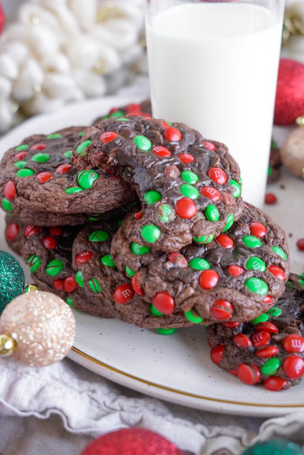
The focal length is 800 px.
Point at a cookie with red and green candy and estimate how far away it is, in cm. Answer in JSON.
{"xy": [212, 271], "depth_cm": 40.0}
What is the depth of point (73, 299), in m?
0.457
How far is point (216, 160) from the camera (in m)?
0.430
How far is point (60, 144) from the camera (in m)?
0.487
